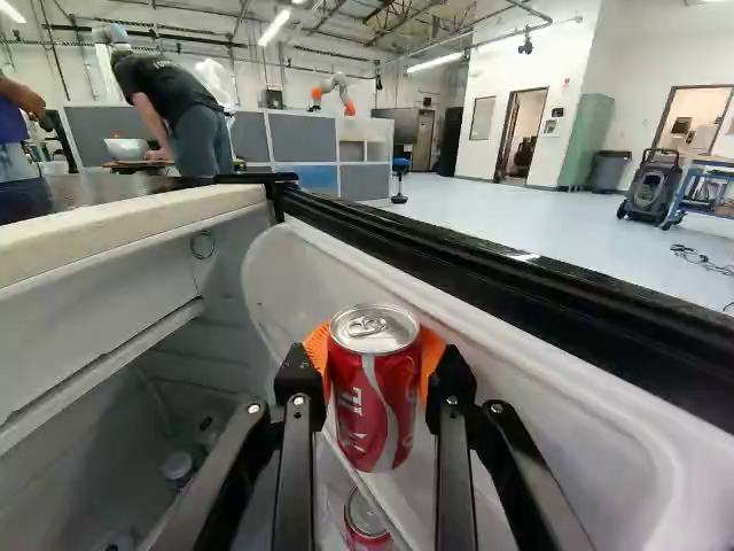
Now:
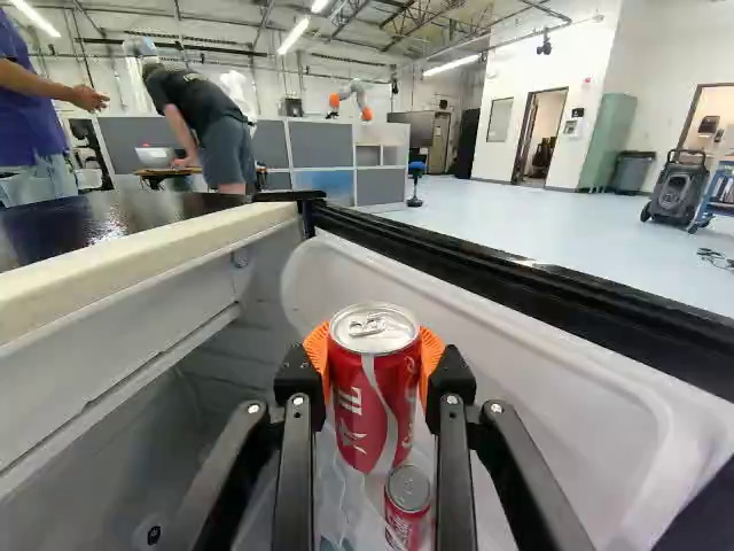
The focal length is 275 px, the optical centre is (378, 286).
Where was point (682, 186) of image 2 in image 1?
[657, 184]
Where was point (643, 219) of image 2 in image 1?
[620, 217]
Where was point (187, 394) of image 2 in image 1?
[152, 399]
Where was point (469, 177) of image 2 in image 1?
[453, 175]
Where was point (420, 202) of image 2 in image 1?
[405, 199]
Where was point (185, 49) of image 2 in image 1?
[160, 38]
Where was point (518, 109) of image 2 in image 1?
[501, 108]
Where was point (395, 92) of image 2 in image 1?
[378, 88]
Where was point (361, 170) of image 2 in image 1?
[345, 165]
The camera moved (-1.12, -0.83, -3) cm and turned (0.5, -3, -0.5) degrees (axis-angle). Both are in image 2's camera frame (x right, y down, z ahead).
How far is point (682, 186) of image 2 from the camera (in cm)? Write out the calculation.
Same point in image 1: (657, 184)
Lens distortion: too large to triangulate
Depth ≈ 338.0 cm
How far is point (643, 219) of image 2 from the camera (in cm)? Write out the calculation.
Same point in image 1: (620, 217)
Lens distortion: small
With the camera's turn undone = (620, 217) rotated by (-0.5, 3, 0.5) degrees = (647, 218)
Parallax in x = 647 - 643 = 4 px, too small to triangulate
Depth ≈ 392.2 cm
